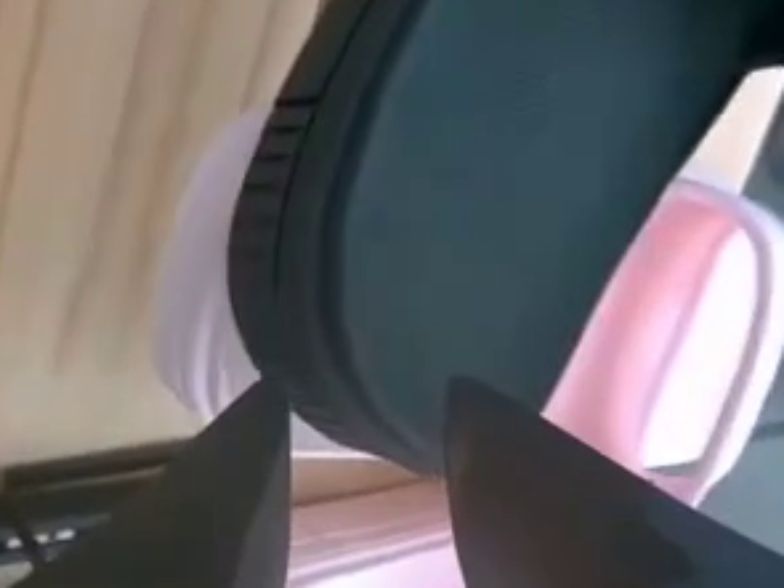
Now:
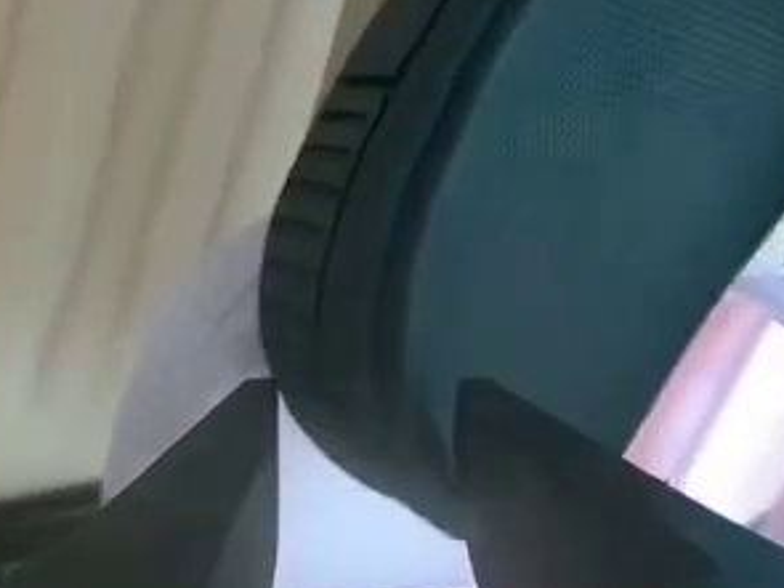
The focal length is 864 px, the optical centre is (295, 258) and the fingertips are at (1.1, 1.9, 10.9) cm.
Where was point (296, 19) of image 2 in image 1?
[289, 5]
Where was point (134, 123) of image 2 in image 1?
[146, 103]
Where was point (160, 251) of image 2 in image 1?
[170, 226]
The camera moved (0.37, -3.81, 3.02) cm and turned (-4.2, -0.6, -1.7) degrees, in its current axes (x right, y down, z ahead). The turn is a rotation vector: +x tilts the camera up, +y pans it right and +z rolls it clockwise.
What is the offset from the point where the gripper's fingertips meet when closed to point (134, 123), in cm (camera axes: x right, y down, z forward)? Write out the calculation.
Same point in image 1: (146, 103)
Lens distortion: small
Corrected for the turn = (146, 103) rotated by (4.2, 0.6, 1.7) degrees = (159, 33)
Disparity in y = 33 - 123 = -90 px
Pixels from centre = 33 - 258 = -225 px
Depth = (focal length × move down - pixels from centre × move ahead) / disparity = (864 × (-3.81) - (-225) × 3.02) / (-90) = (-3291.84 - (-679.5)) / (-90) = -2612.34 / (-90) = 29.0 cm
Right of the camera = (x - centre x) × depth / focal length = (134 - 295) × 29.0 / 864 = -5.4 cm
Down from the camera = (y - centre y) × depth / focal length = (123 - 258) × 29.0 / 864 = -4.5 cm
Offset = (right, down, depth) - fingertips = (-5.4, -4.5, 29.0) - (1.1, 1.9, 10.9) = (-6.5, -6.4, 18.1) cm
Would the fingertips close on that exact spot? no
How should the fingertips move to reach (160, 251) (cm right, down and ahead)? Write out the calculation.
Same point in image 1: (170, 226)
Lens distortion: small
Corrected for the turn = (170, 226) rotated by (4.2, 0.6, 1.7) degrees = (181, 159)
Disparity in y = 159 - 251 = -92 px
Pixels from centre = 159 - 258 = -99 px
Depth = (focal length × move down - pixels from centre × move ahead) / disparity = (864 × (-3.81) - (-99) × 3.02) / (-92) = (-3291.84 - (-298.98)) / (-92) = -2992.86 / (-92) = 32.5 cm
Right of the camera = (x - centre x) × depth / focal length = (160 - 295) × 32.5 / 864 = -5.1 cm
Down from the camera = (y - centre y) × depth / focal length = (251 - 258) × 32.5 / 864 = -0.3 cm
Offset = (right, down, depth) - fingertips = (-5.1, -0.3, 32.5) - (1.1, 1.9, 10.9) = (-6.2, -2.2, 21.6) cm
Would the fingertips close on that exact spot? no
